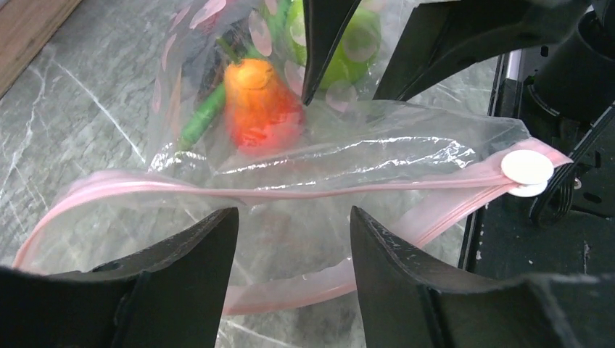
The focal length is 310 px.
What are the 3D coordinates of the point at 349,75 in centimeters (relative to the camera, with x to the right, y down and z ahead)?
(3.1, -7.5, 23.2)

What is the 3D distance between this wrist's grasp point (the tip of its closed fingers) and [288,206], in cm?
7.7

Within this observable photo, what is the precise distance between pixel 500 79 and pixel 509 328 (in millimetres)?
305

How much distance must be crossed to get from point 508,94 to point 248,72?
0.737 ft

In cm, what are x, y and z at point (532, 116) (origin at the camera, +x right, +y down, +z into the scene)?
(18.2, -4.8, 25.0)

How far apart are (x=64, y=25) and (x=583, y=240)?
51.7 cm

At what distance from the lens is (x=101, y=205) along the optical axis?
0.231 m

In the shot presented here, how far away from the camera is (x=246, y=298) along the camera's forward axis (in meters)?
0.195

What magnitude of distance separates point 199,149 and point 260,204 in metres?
0.069

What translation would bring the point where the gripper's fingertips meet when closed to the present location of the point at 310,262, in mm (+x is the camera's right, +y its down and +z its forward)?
(8, 39, 56)

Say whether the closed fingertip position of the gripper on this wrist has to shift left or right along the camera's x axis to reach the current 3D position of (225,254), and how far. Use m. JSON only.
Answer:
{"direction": "left", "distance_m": 0.027}

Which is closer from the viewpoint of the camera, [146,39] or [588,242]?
[588,242]

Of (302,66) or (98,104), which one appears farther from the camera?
(98,104)

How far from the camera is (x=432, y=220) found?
0.131 m

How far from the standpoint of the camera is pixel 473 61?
0.474 feet

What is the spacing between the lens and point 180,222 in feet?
0.730

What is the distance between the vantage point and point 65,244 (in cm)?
21.7

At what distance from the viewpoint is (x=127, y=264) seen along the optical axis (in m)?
0.077

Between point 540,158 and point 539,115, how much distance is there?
176 millimetres

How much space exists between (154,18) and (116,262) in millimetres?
352

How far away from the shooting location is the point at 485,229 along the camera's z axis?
0.211m

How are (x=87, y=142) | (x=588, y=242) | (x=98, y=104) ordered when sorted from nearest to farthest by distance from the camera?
(x=588, y=242)
(x=87, y=142)
(x=98, y=104)

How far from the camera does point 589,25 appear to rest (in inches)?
8.10

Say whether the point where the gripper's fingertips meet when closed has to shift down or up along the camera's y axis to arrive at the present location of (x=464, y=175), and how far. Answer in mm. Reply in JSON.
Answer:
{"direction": "up", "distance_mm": 18}

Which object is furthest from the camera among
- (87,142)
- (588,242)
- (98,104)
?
(98,104)

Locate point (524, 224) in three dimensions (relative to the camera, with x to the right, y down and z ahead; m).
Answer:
(0.148, 0.033, 0.211)

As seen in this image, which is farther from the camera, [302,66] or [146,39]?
[146,39]
